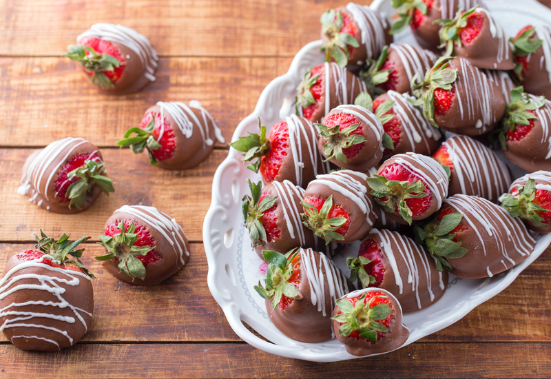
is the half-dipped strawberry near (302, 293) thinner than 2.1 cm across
no

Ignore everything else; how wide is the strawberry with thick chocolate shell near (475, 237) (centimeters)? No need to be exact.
3 cm

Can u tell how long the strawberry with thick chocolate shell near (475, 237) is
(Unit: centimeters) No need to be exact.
5 cm

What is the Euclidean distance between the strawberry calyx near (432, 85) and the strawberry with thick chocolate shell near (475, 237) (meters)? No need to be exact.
0.07 m

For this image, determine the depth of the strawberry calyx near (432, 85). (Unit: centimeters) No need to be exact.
26 cm

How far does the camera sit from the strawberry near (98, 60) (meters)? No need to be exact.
0.30 m

